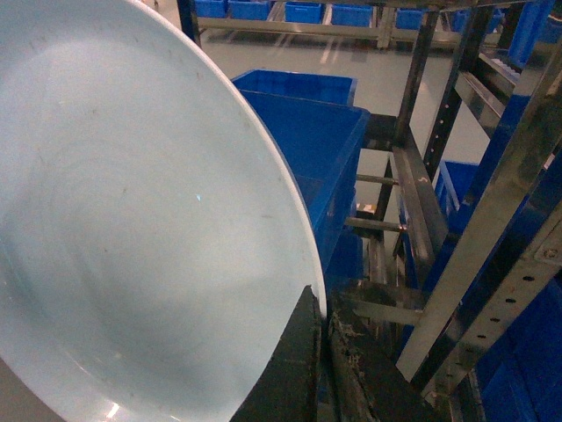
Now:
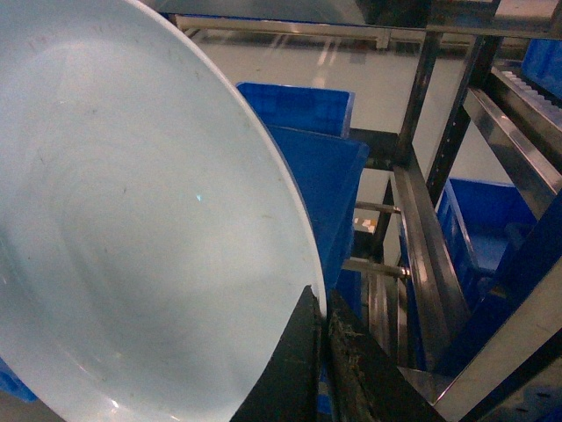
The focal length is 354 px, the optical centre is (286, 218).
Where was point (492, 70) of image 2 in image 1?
[480, 56]
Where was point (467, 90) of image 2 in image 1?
[458, 73]
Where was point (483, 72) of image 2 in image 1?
[472, 57]
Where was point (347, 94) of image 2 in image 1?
[350, 80]
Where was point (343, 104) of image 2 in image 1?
[346, 89]
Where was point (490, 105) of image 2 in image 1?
[480, 87]
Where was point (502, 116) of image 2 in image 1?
[488, 94]
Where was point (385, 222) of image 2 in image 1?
[384, 202]
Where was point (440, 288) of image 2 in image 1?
[431, 235]
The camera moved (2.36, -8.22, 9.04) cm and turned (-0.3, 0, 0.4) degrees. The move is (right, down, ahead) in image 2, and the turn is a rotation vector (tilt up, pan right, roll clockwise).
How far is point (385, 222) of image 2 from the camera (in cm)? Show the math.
Match in image 1: (384, 202)
Lens distortion: small
Corrected for the turn = (384, 202) rotated by (0.3, 0, -0.4) degrees = (384, 199)
Disparity in y = 199 - 222 = -23 px
Pixels from centre = 199 - 218 = -19 px
Depth = (focal length * move down - pixels from centre * move ahead) / disparity = (354 * (-8.22) - (-19) * 9.04) / (-23) = (-2909.88 - (-171.76)) / (-23) = -2738.12 / (-23) = 119.0 cm
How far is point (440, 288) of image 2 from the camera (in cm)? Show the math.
Match in image 1: (431, 235)
Lens distortion: small
Corrected for the turn = (431, 235) rotated by (0.3, 0, -0.4) degrees = (431, 232)
Disparity in y = 232 - 288 = -56 px
Pixels from centre = 232 - 218 = 14 px
Depth = (focal length * move down - pixels from centre * move ahead) / disparity = (354 * (-8.22) - 14 * 9.04) / (-56) = (-2909.88 - 126.56) / (-56) = -3036.44 / (-56) = 54.2 cm
